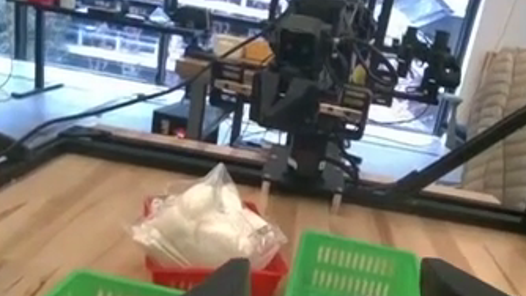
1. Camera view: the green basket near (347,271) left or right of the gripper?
Right, I think.
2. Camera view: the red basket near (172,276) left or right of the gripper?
Left, I think.
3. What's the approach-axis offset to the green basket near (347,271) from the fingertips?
Roughly 35.2cm.
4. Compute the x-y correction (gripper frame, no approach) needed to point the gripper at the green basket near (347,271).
Move the gripper 3.9cm to the right and 19.1cm down.
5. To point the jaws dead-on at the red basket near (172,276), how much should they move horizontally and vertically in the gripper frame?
The in-plane displacement from the gripper axis to the red basket near (172,276) amounts to 10.6cm to the left and 13.8cm down.
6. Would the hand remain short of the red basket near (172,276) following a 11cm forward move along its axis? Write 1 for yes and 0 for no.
1
